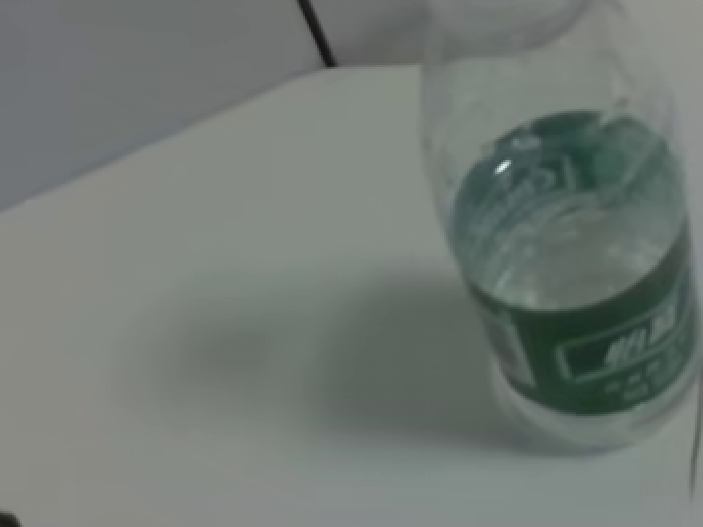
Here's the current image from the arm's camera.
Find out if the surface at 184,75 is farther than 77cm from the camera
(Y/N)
N

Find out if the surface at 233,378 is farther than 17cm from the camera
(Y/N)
Y

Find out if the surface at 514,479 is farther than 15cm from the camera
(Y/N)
Y

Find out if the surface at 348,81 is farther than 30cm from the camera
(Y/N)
Y

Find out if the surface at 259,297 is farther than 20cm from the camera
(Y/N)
Y

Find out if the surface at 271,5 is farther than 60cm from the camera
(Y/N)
N

